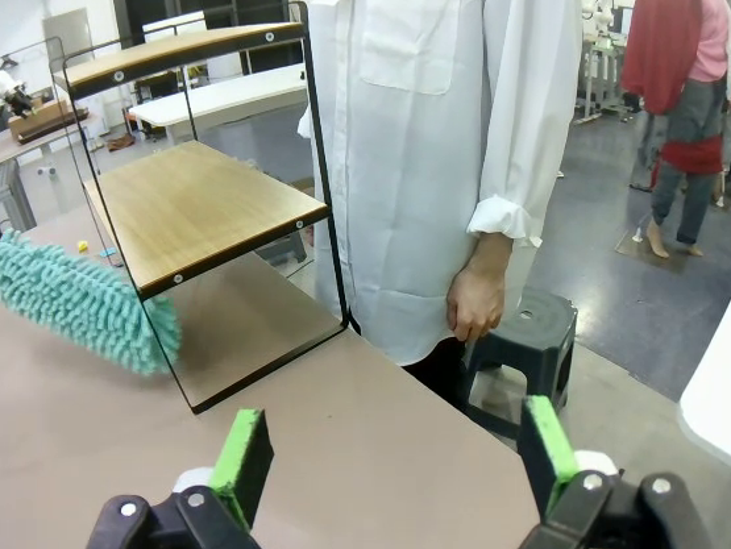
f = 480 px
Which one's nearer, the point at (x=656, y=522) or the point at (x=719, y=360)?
The point at (x=656, y=522)
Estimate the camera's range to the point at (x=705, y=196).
Around 184.3 cm
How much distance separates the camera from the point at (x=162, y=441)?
Around 43.6 cm
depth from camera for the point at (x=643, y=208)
Around 247.5 cm
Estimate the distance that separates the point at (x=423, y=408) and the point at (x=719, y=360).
Around 36.4 cm
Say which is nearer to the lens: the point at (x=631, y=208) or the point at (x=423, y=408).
The point at (x=423, y=408)
